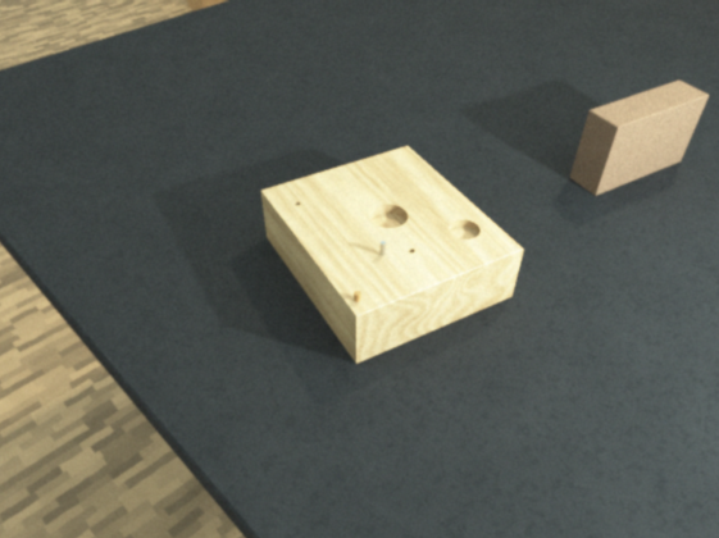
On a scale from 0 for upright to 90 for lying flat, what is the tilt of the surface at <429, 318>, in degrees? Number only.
0
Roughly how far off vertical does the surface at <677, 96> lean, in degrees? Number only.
90
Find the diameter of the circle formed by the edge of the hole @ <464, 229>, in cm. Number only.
2.8
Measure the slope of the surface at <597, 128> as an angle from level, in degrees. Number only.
90
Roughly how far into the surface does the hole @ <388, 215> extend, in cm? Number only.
1.0
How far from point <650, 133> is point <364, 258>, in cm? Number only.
35.7
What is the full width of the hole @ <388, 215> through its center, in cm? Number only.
3.5
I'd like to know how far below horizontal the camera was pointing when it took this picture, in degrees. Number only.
42
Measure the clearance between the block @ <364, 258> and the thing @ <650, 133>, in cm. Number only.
17.6
